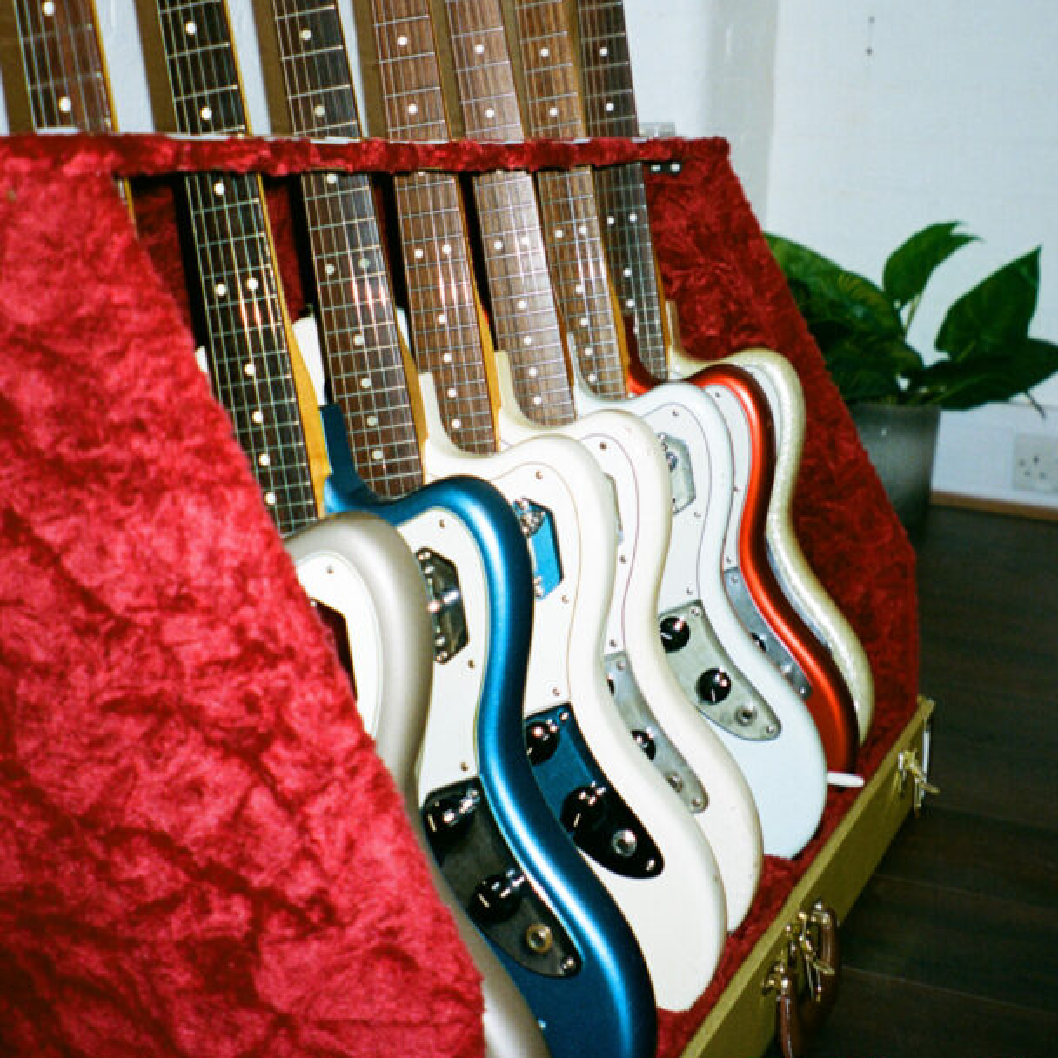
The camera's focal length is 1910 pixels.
distance camera to the guitar neck located at 218,197	113 cm
measured distance the blue guitar body located at 508,796 to the grey plant pot located at 900,451	146 cm
farther from lens, the grey plant pot or the blue guitar body located at 508,796	The grey plant pot
